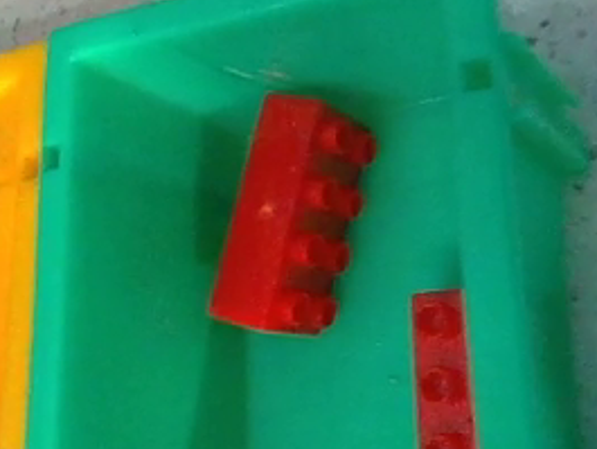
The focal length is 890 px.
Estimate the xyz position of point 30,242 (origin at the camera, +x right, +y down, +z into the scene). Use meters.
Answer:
(-0.067, 0.004, 0.227)

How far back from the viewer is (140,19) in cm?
21.5

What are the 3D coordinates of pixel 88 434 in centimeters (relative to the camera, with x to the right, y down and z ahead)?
(-4.9, 4.9, 21.6)

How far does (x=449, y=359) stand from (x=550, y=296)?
0.097 feet

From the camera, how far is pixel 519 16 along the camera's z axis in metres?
0.249

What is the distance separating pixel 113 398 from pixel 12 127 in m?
0.096

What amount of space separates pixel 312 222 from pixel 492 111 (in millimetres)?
90

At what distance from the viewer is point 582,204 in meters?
0.230

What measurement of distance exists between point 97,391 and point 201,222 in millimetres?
62

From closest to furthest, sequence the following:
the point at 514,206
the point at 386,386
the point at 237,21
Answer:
1. the point at 514,206
2. the point at 237,21
3. the point at 386,386

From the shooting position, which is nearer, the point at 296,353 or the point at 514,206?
the point at 514,206

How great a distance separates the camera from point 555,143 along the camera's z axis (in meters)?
0.198

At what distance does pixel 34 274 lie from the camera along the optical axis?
22.2cm

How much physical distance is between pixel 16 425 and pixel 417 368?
99 mm

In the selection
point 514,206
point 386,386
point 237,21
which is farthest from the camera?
point 386,386

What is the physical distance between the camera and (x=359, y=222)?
0.262 m

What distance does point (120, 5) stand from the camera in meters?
0.336

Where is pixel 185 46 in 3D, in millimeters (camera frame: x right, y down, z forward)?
(-27, -44, 217)

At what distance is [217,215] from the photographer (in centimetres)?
26.9

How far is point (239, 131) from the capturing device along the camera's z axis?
11.01 inches

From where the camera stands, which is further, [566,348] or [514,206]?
[566,348]

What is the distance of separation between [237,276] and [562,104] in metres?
0.097

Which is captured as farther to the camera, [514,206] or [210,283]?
[210,283]
